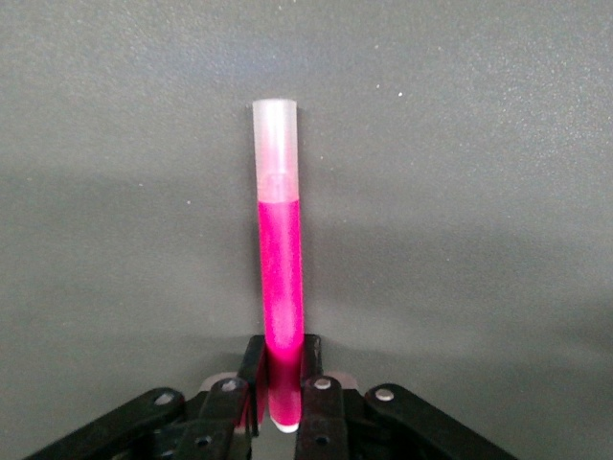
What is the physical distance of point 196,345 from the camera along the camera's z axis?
0.161 metres

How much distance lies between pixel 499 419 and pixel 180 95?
0.199 meters

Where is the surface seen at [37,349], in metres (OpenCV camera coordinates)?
(-0.117, 0.050, 0.159)

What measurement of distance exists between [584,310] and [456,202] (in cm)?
7.9

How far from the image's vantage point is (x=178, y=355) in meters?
0.161

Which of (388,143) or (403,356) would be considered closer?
(388,143)

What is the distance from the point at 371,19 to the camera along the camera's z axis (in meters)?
0.135

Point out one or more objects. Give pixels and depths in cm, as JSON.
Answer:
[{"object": "pink marker", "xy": [279, 288], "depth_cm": 13.4}]

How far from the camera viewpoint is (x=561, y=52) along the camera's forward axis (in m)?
0.140

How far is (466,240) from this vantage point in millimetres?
154

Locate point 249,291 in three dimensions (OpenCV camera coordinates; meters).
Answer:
(-0.025, 0.024, 0.156)

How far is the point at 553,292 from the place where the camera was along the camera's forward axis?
0.528ft

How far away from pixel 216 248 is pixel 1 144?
0.090 metres

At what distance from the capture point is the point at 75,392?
16.4cm

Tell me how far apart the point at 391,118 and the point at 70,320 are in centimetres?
15.7

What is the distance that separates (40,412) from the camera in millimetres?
165
